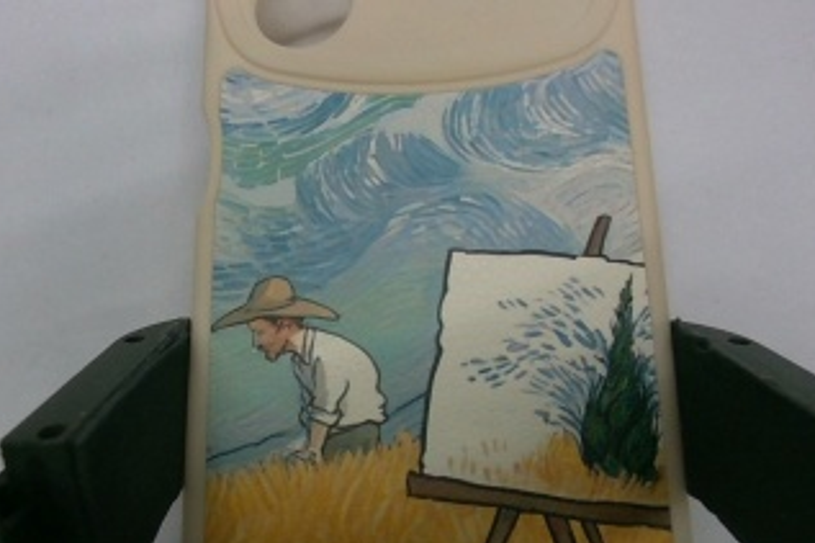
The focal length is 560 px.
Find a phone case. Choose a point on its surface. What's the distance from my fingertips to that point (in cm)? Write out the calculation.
Where the fingertips would meet: pixel (428, 346), depth ≈ 11.4 cm
Phone case: pixel (435, 469), depth ≈ 7.7 cm
Forward = object depth - fingertip depth = 7.7 - 11.4 = -3.7 cm
Right of the fingertips ≈ -0.2 cm
Down from the fingertips ≈ 1.5 cm
Total distance = sqrt(forward^2 + right^2 + down^2) = sqrt((-3.7)^2 + (-0.2)^2 + 1.5^2) = 4.0 cm
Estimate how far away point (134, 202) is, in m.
0.107
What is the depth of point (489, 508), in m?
0.076
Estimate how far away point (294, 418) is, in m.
0.079
